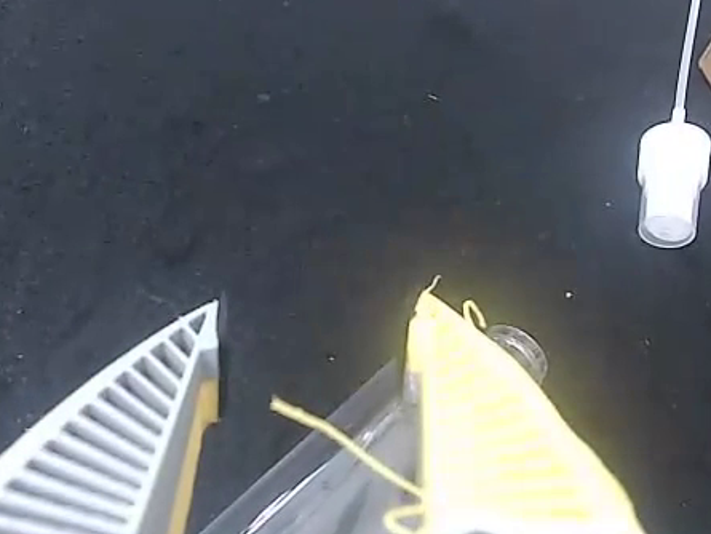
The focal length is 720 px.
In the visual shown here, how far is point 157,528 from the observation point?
88mm

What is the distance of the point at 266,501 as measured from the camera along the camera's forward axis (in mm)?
189

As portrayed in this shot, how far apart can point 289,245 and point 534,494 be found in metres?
0.153

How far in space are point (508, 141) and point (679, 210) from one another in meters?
0.063

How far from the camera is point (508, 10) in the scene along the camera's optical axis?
12.76 inches

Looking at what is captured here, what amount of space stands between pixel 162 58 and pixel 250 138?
5.3 cm

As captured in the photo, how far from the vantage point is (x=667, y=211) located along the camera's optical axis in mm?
254

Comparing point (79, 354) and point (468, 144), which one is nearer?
point (79, 354)

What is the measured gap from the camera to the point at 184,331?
114mm

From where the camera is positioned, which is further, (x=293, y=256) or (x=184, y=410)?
(x=293, y=256)

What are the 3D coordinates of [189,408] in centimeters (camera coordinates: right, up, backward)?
(-2.3, -2.0, -10.2)

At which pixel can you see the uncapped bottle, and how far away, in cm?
(337, 482), 19.4 cm

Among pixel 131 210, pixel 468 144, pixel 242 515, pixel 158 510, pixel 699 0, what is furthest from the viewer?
pixel 699 0

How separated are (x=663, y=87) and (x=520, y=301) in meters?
0.135

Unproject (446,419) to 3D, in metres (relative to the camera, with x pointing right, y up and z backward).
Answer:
(0.012, -0.021, -0.103)

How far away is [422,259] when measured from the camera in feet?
0.786

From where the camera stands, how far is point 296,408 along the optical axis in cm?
20.4

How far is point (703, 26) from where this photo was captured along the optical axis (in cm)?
33.8
